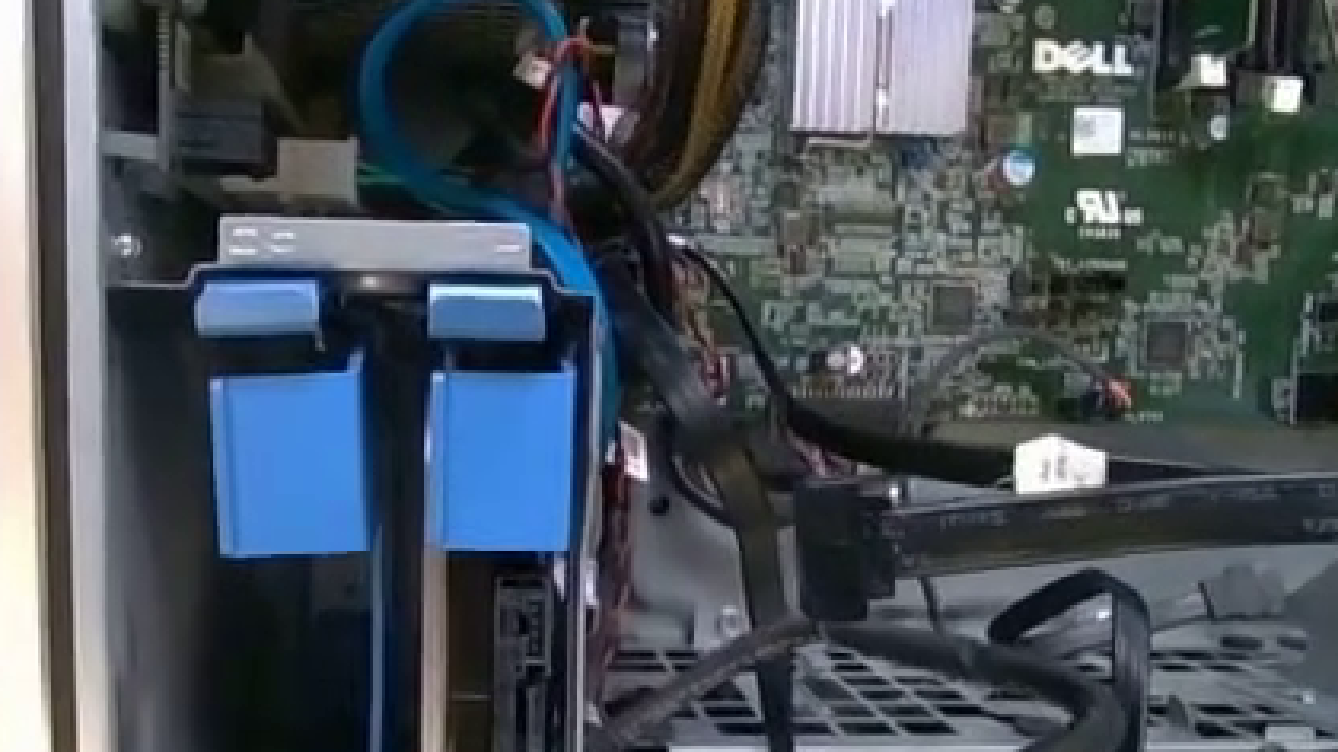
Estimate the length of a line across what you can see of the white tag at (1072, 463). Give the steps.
True size ≈ 1.3 cm
Edge pixels: (1014, 463), (1107, 463)
Apparent size = 1107 − 1014 = 93 px
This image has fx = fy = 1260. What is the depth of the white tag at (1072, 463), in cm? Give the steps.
Distance = focal length × true size / apparent size = 1260 × 1.3 / 93 = 17.6 cm
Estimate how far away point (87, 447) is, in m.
0.168
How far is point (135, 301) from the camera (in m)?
0.176
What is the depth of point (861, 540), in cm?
12.5
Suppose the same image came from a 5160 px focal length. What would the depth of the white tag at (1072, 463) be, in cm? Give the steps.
Distance = focal length × true size / apparent size = 5160 × 1.3 / 93 = 72.1 cm
